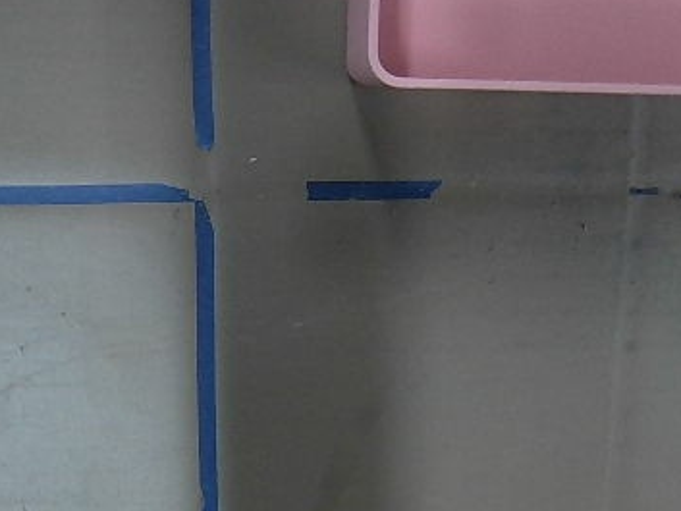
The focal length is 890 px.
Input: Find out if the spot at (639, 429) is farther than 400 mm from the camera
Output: yes
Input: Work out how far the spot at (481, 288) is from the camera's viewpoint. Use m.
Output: Close to 0.516 m.
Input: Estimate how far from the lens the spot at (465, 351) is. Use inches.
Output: That's 20.4 in.
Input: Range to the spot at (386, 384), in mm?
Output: Its depth is about 512 mm.
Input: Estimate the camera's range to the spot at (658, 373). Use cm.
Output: Depth: 54.1 cm.
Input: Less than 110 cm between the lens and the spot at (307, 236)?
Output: yes
